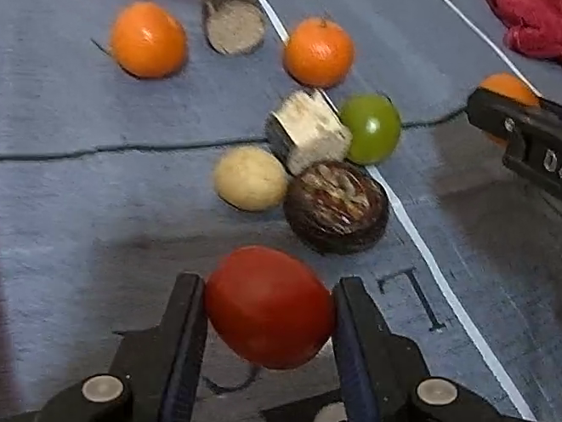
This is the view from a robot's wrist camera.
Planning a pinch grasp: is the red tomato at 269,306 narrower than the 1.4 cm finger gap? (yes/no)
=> No
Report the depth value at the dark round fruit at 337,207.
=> 20.1 cm.
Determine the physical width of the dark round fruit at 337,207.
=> Somewhere near 4.0 cm.
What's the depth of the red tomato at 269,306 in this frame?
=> About 10.7 cm.
